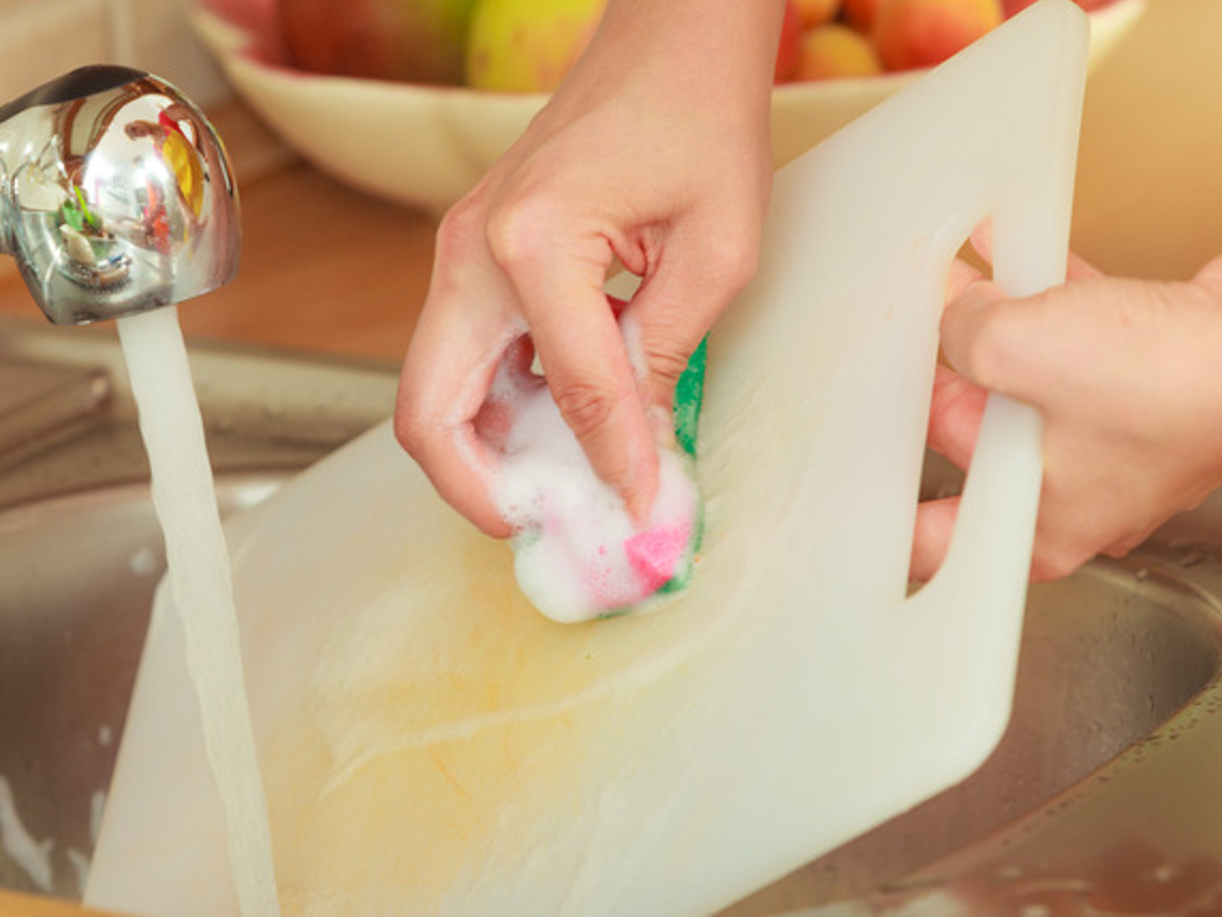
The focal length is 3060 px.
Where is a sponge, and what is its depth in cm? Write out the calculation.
Pixel: (592, 514)
Edge pixels: (541, 383), (614, 614)
Span in pixels = √((614 − 541)² + (614 − 383)²) = 242 px
Real span ≈ 6.5 cm
Depth = focal length × real span ÷ span in pixels = 3060 × 6.5 ÷ 242 = 82.2 cm
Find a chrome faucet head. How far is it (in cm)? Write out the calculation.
Pixel: (110, 195)
Edge pixels: (5, 105), (221, 285)
Span in pixels = √((221 − 5)² + (285 − 105)²) = 281 px
Real span ≈ 6.4 cm
Depth = focal length × real span ÷ span in pixels = 3060 × 6.4 ÷ 281 = 69.7 cm
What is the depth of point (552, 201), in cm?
78.7
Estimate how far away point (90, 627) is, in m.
1.011
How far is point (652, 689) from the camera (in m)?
0.800
